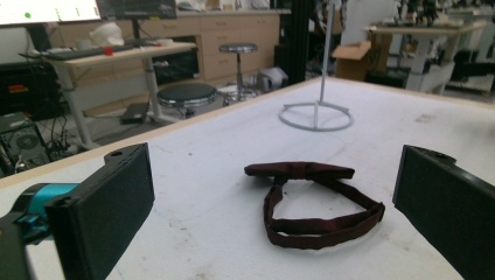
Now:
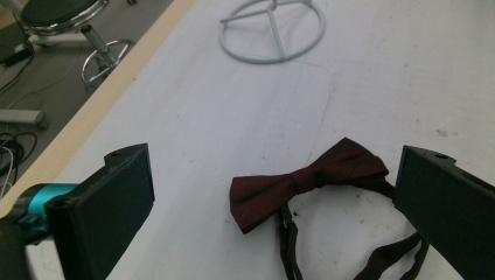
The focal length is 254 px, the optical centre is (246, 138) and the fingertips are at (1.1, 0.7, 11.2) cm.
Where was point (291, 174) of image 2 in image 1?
[290, 163]
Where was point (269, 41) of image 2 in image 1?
[310, 121]
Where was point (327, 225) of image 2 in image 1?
[304, 204]
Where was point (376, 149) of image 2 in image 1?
[358, 181]
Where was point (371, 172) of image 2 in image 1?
[343, 169]
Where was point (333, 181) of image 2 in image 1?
[315, 170]
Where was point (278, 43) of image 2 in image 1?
[315, 121]
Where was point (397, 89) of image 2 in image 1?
[388, 160]
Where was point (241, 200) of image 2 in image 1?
[251, 173]
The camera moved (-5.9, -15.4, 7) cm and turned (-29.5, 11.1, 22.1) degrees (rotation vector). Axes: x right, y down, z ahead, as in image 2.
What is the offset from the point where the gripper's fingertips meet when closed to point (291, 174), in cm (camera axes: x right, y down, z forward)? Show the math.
Same point in image 1: (290, 163)
Lens distortion: small
Without the rotation = (290, 163) rotated by (29.5, -11.1, -22.1) degrees = (222, 19)
Shift in y = 19 - 174 = -155 px
Pixels from centre = 19 - 138 = -119 px
Depth = (focal length · move down - pixels from centre · move ahead) / shift = (254 · (-15.4) - (-119) · 7) / (-155) = (-3911.6 - (-833)) / (-155) = -3078.6 / (-155) = 19.9 cm
Right of the camera = (x - centre x) · depth / focal length = (291 - 246) · 19.9 / 254 = 3.5 cm
Down from the camera = (y - centre y) · depth / focal length = (174 - 138) · 19.9 / 254 = 2.8 cm
Offset = (right, down, depth) - fingertips = (3.5, 2.8, 19.9) - (1.1, 0.7, 11.2) = (2.4, 2.1, 8.7) cm
Between the fingers? no
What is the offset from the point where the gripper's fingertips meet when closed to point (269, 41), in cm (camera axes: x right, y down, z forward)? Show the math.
Same point in image 1: (310, 121)
Lens distortion: small
Without the rotation = (310, 121) rotated by (29.5, -11.1, -22.1) degrees = (226, -42)
Shift in y = -42 - 41 = -83 px
Pixels from centre = -42 - 138 = -180 px
Depth = (focal length · move down - pixels from centre · move ahead) / shift = (254 · (-15.4) - (-180) · 7) / (-83) = (-3911.6 - (-1260)) / (-83) = -2651.6 / (-83) = 31.9 cm
Right of the camera = (x - centre x) · depth / focal length = (269 - 246) · 31.9 / 254 = 2.9 cm
Down from the camera = (y - centre y) · depth / focal length = (41 - 138) · 31.9 / 254 = -12.2 cm
Offset = (right, down, depth) - fingertips = (2.9, -12.2, 31.9) - (1.1, 0.7, 11.2) = (1.8, -12.9, 20.7) cm
Between the fingers? no
